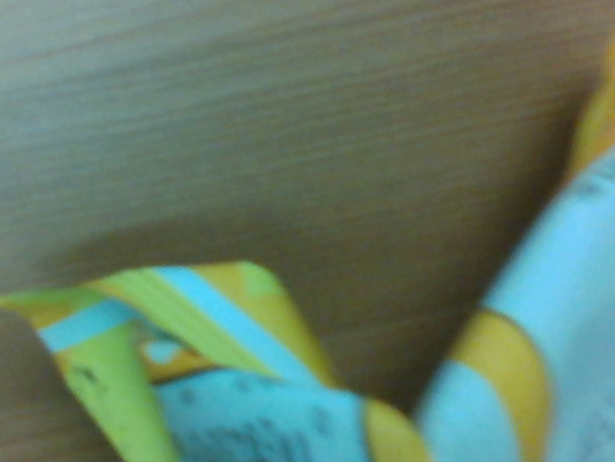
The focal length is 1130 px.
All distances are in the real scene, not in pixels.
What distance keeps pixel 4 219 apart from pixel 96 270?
0.01 m

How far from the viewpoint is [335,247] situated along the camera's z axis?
137 millimetres

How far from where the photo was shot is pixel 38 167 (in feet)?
0.43

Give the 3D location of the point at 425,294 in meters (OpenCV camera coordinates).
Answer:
(0.014, 0.008, 0.139)

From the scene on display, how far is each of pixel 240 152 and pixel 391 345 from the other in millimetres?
30

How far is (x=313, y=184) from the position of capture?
13.5 cm

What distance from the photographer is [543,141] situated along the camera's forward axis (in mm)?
139

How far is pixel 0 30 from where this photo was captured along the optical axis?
128mm

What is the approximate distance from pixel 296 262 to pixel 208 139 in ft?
0.06

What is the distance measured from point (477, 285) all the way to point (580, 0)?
0.04 m

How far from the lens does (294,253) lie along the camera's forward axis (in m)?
0.14

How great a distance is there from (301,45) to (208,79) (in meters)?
0.01

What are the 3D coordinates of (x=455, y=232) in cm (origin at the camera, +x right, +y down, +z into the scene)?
(1.8, 0.0, 13.9)

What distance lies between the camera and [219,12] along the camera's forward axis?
131mm

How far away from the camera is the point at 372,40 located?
0.13 m

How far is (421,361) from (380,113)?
0.03 metres

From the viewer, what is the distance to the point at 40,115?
12.9cm

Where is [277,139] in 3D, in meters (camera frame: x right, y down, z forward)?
(-0.004, -0.011, 0.134)
